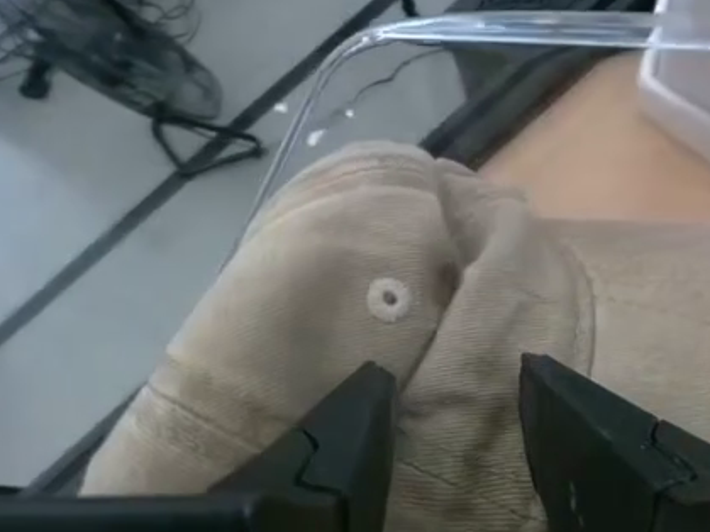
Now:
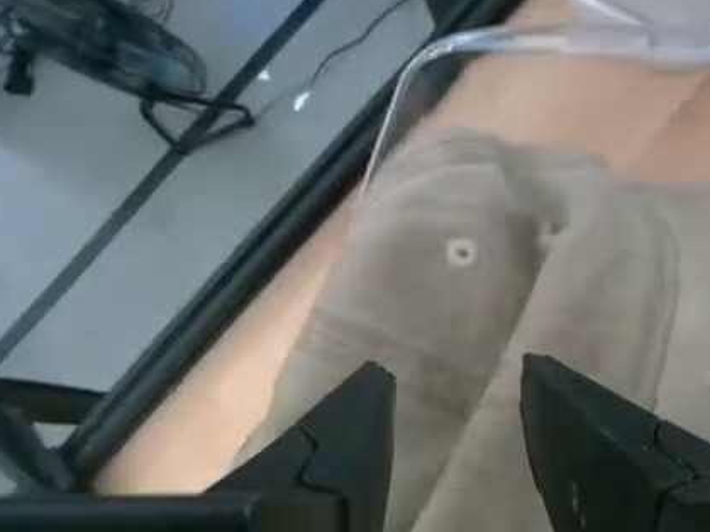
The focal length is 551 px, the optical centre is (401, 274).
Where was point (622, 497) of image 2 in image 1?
on the gripper
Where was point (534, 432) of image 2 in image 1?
on the gripper
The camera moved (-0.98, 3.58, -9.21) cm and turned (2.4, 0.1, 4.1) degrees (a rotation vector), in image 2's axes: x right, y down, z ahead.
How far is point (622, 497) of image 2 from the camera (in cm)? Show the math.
Match in image 1: it moves with the camera, so can't triangulate
Estimated depth ≈ 6.6 cm
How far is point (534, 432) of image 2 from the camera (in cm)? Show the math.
Match in image 1: it moves with the camera, so can't triangulate
Estimated depth ≈ 9.6 cm
